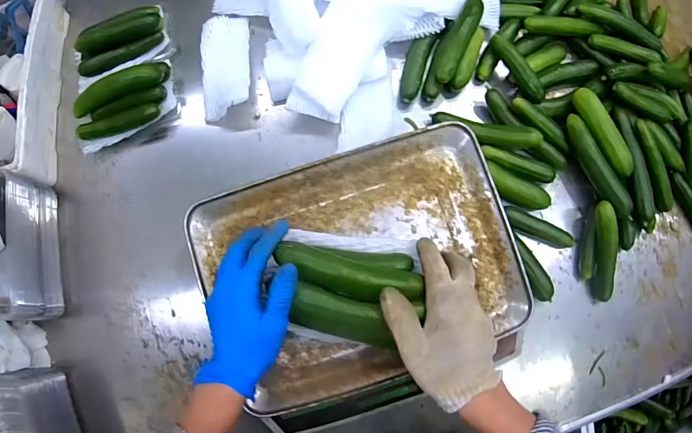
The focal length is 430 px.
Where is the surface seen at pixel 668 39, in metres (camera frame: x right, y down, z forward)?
(0.622, -0.324, 0.592)

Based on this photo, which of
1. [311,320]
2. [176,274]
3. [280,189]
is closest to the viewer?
[311,320]

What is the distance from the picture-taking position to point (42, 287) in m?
0.476

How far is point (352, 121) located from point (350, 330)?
0.944 ft

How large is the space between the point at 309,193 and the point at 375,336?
16.3 cm

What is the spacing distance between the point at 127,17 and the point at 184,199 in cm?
29.7

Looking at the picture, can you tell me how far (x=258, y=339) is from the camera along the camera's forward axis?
352 mm

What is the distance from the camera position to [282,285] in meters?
0.350

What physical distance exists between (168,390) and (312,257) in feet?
1.140

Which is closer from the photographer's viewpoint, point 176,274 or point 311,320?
point 311,320

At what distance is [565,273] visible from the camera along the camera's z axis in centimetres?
54.8

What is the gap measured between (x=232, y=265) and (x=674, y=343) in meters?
0.704

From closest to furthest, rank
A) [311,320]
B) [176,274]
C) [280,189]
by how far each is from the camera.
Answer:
[311,320] → [280,189] → [176,274]

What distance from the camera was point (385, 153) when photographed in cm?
45.2

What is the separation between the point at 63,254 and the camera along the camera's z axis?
0.559 metres

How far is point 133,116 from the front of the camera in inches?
20.70

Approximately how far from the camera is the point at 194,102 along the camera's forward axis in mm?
596

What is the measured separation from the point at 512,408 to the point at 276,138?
1.452ft

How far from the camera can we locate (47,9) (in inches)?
20.71

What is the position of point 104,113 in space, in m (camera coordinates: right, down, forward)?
(-0.361, -0.147, 0.549)

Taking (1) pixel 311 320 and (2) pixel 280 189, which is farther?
(2) pixel 280 189

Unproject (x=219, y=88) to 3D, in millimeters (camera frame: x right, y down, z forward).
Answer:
(-174, -172, 544)

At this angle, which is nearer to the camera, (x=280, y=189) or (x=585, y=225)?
(x=280, y=189)
